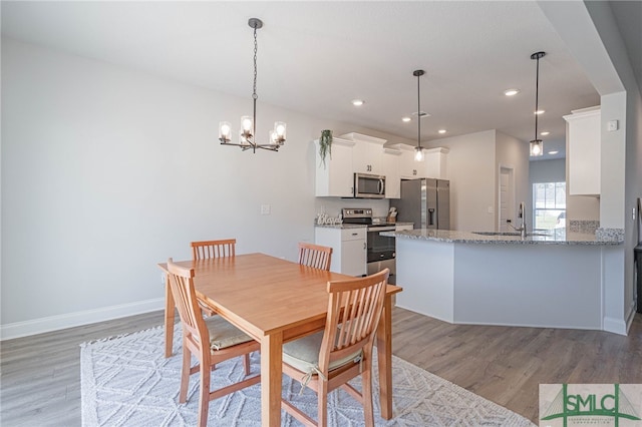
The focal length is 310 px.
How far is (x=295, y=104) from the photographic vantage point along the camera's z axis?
4.29 meters

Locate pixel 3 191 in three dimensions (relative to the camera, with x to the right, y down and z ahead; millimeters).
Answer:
(-2690, -183, 2662)

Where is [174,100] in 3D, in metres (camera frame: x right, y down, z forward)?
(-1.65, -1.27, 3.53)

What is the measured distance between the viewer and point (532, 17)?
2.29 meters

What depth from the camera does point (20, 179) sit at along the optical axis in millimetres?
2732

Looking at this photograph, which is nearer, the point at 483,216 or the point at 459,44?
the point at 459,44

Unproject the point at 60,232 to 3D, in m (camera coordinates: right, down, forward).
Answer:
(-2.42, 0.17, 2.92)

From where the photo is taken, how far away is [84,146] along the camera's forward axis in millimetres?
3023

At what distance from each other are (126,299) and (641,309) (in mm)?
5532

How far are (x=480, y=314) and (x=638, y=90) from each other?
9.79ft

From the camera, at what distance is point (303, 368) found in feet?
4.77

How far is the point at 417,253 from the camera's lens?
348 cm

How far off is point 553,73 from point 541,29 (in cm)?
105

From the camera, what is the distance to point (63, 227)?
293cm

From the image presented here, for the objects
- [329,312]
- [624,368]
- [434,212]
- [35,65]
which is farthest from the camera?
[434,212]

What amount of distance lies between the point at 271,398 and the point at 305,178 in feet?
12.1

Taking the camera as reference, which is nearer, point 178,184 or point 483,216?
point 178,184

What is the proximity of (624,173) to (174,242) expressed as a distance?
4.48 metres

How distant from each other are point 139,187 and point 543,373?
389 cm

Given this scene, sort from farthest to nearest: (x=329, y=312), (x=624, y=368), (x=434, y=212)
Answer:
(x=434, y=212) → (x=624, y=368) → (x=329, y=312)

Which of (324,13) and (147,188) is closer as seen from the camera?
(324,13)

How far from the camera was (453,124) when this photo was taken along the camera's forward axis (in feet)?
17.4

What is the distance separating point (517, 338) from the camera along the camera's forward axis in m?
2.76
